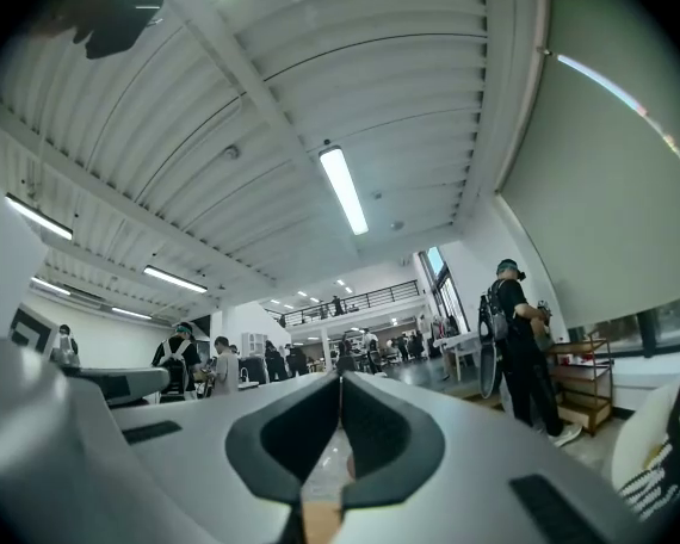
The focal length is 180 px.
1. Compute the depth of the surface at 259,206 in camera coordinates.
193 cm
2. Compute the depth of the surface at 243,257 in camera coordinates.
270 cm
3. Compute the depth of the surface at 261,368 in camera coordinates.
361 cm
